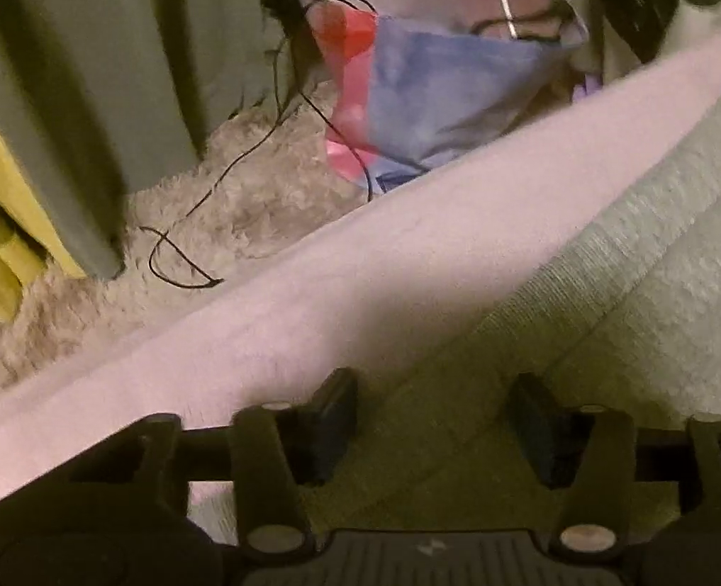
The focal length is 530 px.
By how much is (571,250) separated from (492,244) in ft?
0.095

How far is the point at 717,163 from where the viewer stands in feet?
0.549

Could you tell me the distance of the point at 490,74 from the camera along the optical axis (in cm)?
61.1

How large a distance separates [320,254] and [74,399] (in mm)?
127

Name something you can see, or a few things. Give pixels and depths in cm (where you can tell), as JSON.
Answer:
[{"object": "black cable", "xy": [200, 202]}, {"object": "fluffy rug", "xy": [71, 304], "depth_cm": 81.2}, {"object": "coloured bag", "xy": [426, 77], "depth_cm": 63.2}]

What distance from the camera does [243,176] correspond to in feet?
2.843

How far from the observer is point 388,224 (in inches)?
7.96

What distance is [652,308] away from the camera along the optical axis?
147mm

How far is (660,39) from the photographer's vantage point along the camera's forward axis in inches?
20.53

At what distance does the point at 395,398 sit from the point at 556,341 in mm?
51

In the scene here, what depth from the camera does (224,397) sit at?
0.178m

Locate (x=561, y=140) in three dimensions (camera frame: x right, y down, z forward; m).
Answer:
(0.086, -0.066, 0.207)

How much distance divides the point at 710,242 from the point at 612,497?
5.20 inches

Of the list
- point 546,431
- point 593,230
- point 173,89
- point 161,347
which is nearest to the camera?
point 546,431

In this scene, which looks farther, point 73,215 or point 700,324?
point 73,215

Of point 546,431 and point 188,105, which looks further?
point 188,105

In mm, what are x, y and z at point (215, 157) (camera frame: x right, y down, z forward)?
(-268, -240, 905)

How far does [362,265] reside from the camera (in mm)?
193
